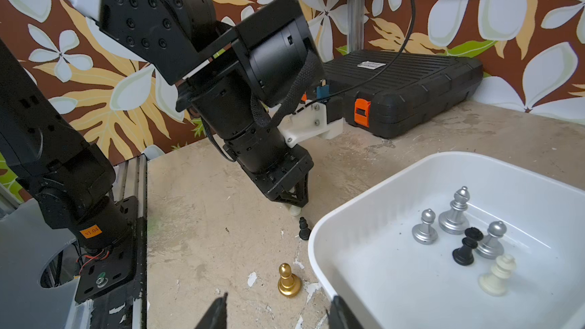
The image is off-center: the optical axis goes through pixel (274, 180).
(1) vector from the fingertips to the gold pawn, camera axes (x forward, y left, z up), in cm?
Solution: (15.6, -1.5, -5.3)
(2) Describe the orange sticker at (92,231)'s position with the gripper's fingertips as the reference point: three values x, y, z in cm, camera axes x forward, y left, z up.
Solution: (23.2, 26.5, -2.0)
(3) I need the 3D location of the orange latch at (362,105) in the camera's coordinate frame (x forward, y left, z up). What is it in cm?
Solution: (45.7, -17.3, 13.9)
